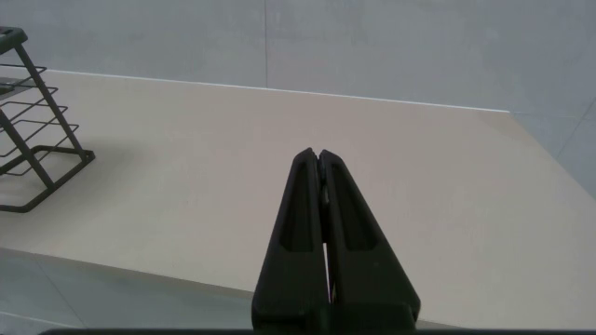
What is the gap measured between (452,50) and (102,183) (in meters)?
0.775

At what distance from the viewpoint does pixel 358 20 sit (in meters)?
0.707

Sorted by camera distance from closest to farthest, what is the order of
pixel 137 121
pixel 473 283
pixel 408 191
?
pixel 473 283 < pixel 408 191 < pixel 137 121

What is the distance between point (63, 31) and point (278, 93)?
2.104 ft

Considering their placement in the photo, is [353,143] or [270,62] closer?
[353,143]

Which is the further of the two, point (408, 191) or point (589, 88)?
point (589, 88)

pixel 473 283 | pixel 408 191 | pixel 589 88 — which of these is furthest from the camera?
pixel 589 88

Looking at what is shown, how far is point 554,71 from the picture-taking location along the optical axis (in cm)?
71.8

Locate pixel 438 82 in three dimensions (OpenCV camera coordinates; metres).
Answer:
(0.365, -0.215, 0.765)

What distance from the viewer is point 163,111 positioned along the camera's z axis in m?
0.608

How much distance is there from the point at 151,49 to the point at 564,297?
3.152 ft

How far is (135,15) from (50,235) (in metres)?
0.622

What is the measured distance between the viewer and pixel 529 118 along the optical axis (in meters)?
0.796

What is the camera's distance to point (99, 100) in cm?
63.5

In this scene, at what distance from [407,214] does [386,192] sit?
4.7 centimetres

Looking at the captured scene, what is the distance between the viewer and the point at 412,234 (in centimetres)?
39.5

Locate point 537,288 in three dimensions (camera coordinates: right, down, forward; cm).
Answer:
(28.2, 13.9, 34.7)

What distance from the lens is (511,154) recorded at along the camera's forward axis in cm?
54.1

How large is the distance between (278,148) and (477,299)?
1.134 feet

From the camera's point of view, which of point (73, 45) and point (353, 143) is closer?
point (353, 143)

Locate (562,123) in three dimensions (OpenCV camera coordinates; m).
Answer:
(0.710, -0.116, 0.791)

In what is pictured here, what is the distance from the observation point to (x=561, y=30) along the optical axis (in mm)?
645

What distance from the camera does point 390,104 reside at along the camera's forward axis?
662 millimetres
